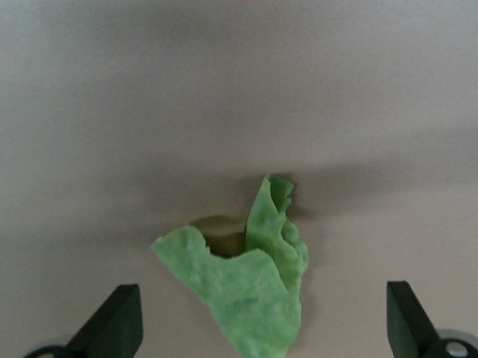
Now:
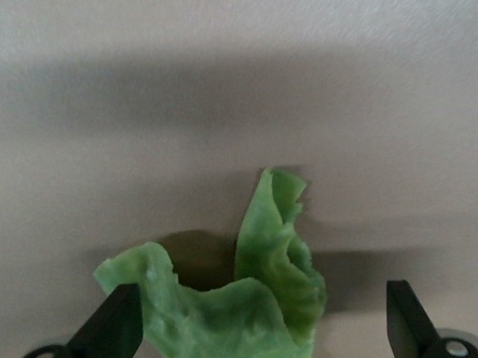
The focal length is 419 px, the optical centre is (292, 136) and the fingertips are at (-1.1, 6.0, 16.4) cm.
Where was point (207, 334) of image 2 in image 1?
[229, 284]
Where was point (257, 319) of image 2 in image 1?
[261, 276]
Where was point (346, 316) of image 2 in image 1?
[324, 270]
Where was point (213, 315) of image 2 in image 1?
[232, 273]
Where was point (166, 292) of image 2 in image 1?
[201, 258]
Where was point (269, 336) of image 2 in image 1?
[270, 286]
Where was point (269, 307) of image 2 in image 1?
[269, 268]
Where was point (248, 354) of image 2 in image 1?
[256, 296]
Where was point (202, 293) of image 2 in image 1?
[226, 259]
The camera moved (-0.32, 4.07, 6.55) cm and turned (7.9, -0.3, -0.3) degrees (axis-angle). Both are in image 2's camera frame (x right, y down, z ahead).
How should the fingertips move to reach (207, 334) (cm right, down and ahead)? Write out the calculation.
Same point in image 1: (229, 284)
Lens distortion: small
Corrected for the turn = (229, 284) rotated by (-7.9, 0.3, 0.3) degrees = (226, 352)
Parallax in x = 226 − 207 = 19 px
Pixels from centre = 226 − 292 = -66 px
Depth = (focal length × move right − pixels from centre × move ahead) / parallax = (419 × (-0.32) − (-66) × 6.55) / 19 = (-134.08 − (-432.3)) / 19 = 298.22 / 19 = 15.7 cm
Right of the camera = (x − centre x) × depth / focal length = (207 − 292) × 15.7 / 419 = -3.2 cm
Down from the camera = (y − centre y) × depth / focal length = (334 − 136) × 15.7 / 419 = 7.4 cm
Offset = (right, down, depth) − fingertips = (-3.2, 7.4, 15.7) − (-1.1, 6.0, 16.4) = (-2.1, 1.4, -0.7) cm
Between the fingers? maybe
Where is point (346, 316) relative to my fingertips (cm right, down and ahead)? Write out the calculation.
Same point in image 1: (324, 270)
Lens distortion: small
Corrected for the turn = (324, 270) rotated by (-7.9, 0.3, 0.3) degrees = (327, 337)
Parallax in y = 337 − 316 = 21 px
Pixels from centre = 337 − 136 = 201 px
Depth = (focal length × move down − pixels from centre × move ahead) / parallax = (419 × 4.07 − 201 × 6.55) / 21 = (1705.33 − 1316.55) / 21 = 388.78 / 21 = 18.5 cm
Right of the camera = (x − centre x) × depth / focal length = (346 − 292) × 18.5 / 419 = 2.4 cm
Down from the camera = (y − centre y) × depth / focal length = (316 − 136) × 18.5 / 419 = 7.9 cm
Offset = (right, down, depth) − fingertips = (2.4, 7.9, 18.5) − (-1.1, 6.0, 16.4) = (3.5, 1.9, 2.1) cm
Between the fingers? no
